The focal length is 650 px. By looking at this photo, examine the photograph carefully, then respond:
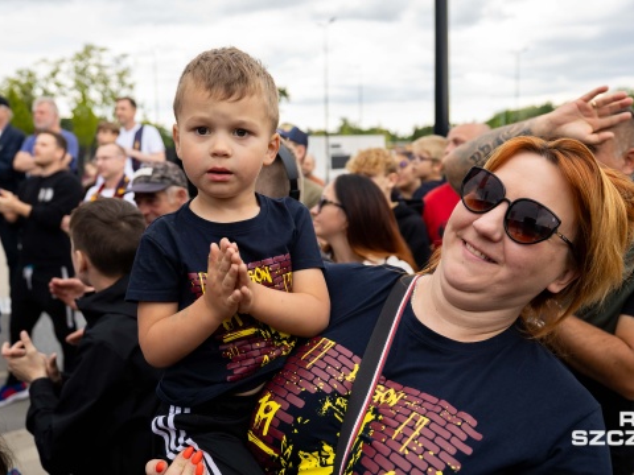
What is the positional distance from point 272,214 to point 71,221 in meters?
1.47

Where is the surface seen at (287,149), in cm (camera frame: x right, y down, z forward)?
(-15, -44, 326)

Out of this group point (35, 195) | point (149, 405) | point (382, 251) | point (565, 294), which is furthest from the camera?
point (35, 195)

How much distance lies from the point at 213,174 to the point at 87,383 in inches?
47.8

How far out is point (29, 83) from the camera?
4635 cm

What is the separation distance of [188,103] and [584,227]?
1.12 metres

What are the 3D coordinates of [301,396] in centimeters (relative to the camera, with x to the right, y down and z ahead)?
(-4, 42, 172)

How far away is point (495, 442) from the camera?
1533mm

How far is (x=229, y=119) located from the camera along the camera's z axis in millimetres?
1752

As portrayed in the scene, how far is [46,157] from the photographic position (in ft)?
20.1

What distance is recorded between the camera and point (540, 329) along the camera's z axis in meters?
1.86

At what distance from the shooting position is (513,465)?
5.00 ft

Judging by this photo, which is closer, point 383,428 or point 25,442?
point 383,428

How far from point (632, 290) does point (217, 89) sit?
5.60 feet

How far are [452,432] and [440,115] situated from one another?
425 centimetres

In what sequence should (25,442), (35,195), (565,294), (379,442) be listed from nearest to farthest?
(379,442) → (565,294) → (25,442) → (35,195)

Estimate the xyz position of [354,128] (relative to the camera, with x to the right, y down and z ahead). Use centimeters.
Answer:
(443, -1289, 7675)

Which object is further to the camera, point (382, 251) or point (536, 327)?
point (382, 251)

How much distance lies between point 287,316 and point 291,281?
0.60ft

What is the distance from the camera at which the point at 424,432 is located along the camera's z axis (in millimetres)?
1570

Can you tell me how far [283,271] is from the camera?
6.12 feet

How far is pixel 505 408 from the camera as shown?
1.58 m

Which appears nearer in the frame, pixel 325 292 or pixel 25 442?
pixel 325 292
